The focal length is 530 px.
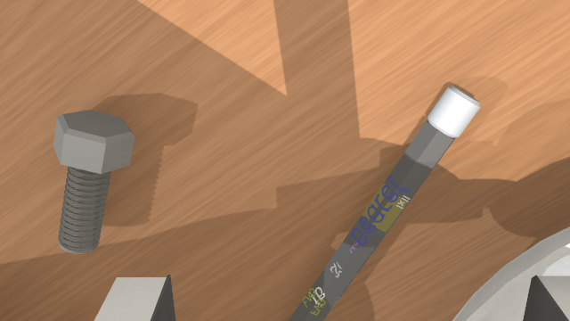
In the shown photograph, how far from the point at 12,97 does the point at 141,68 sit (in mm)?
39

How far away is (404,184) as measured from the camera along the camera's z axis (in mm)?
154

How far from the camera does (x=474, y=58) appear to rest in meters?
0.150

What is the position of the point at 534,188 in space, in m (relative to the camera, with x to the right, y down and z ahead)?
(0.079, 0.009, 0.166)

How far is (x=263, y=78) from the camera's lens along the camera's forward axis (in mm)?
151

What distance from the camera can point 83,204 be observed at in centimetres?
15.0

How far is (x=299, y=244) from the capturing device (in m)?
0.173

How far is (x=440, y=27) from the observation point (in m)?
0.146

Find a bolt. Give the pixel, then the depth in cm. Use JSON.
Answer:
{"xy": [85, 187], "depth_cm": 14.8}

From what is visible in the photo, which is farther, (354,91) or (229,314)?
(229,314)

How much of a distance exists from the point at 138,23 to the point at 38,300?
0.336ft

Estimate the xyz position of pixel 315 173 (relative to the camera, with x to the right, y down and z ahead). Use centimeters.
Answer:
(1.0, 0.4, 16.3)

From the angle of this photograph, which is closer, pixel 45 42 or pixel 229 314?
pixel 45 42

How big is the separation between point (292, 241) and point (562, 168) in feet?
0.287

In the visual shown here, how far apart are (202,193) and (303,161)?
0.109 feet

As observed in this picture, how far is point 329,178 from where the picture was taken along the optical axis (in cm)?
16.4

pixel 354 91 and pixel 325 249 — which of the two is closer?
pixel 354 91

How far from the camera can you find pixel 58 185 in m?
0.163

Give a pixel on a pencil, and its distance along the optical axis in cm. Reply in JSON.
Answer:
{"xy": [389, 201], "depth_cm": 15.6}
